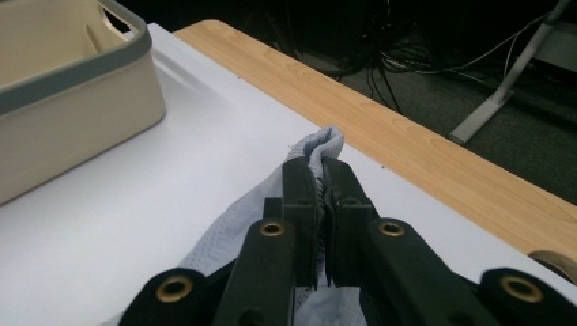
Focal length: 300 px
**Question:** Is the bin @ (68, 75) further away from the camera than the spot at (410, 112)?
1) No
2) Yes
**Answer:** 1) No

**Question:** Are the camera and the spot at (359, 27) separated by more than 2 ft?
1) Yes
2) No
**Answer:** 1) Yes

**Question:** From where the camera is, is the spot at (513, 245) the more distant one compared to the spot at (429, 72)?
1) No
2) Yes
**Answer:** 1) No

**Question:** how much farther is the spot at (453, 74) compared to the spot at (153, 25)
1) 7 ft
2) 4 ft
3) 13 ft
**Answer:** 2) 4 ft

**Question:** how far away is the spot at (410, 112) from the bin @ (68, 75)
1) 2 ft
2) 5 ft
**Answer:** 2) 5 ft

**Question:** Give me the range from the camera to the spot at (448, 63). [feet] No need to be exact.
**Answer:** 5 ft.

